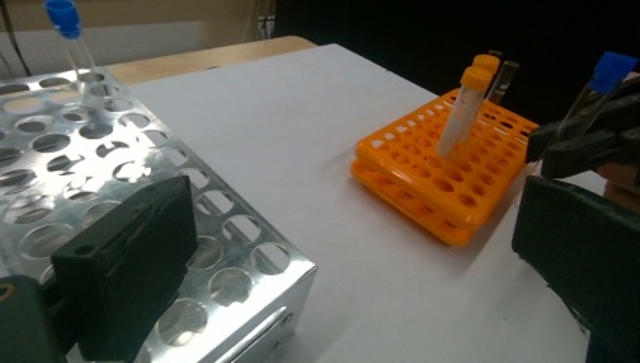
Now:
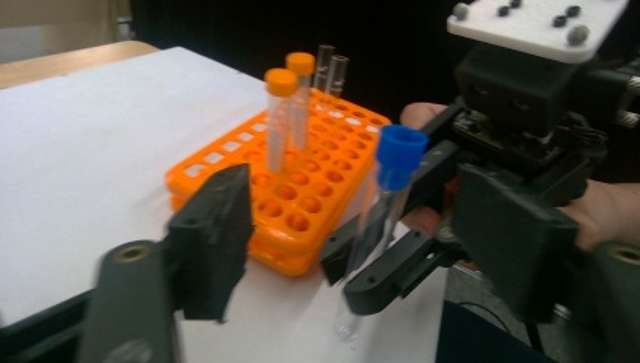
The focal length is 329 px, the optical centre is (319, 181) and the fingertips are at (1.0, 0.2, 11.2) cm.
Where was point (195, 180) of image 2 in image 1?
[379, 152]
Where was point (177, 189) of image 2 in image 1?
[365, 156]
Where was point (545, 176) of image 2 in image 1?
out of view
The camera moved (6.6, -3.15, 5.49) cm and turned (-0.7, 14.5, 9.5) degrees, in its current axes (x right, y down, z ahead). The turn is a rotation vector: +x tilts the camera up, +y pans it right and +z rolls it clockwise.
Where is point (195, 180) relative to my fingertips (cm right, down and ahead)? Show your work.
In image 1: (379, 152)
Lens distortion: small
Corrected for the turn = (379, 152) rotated by (0.7, -14.5, -9.5) degrees = (290, 146)
Parallax in x = 290 - 195 = 95 px
Pixels from centre = 290 - 319 = -29 px
Depth = (focal length × move right - pixels from centre × move ahead) / parallax = (329 × 6.6 - (-29) × 5.49) / 95 = (2171.4 - (-159.21)) / 95 = 2330.61 / 95 = 24.5 cm
Right of the camera = (x - centre x) × depth / focal length = (195 - 319) × 24.5 / 329 = -9.2 cm
Down from the camera = (y - centre y) × depth / focal length = (180 - 181) × 24.5 / 329 = -0.1 cm
Offset = (right, down, depth) - fingertips = (-9.2, -0.1, 24.5) - (1.0, 0.2, 11.2) = (-10.2, -0.3, 13.3) cm
Would closing now pinch that exact spot? no
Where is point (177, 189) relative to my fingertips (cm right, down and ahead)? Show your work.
In image 1: (365, 156)
Lens distortion: small
Corrected for the turn = (365, 156) rotated by (0.7, -14.5, -9.5) degrees = (277, 152)
Parallax in x = 277 - 177 = 100 px
Pixels from centre = 277 - 319 = -42 px
Depth = (focal length × move right - pixels from centre × move ahead) / parallax = (329 × 6.6 - (-42) × 5.49) / 100 = (2171.4 - (-230.58)) / 100 = 2401.98 / 100 = 24.0 cm
Right of the camera = (x - centre x) × depth / focal length = (177 - 319) × 24.0 / 329 = -10.4 cm
Down from the camera = (y - centre y) × depth / focal length = (189 - 181) × 24.0 / 329 = 0.6 cm
Offset = (right, down, depth) - fingertips = (-10.4, 0.6, 24.0) - (1.0, 0.2, 11.2) = (-11.4, 0.4, 12.8) cm
Would closing now pinch that exact spot? no
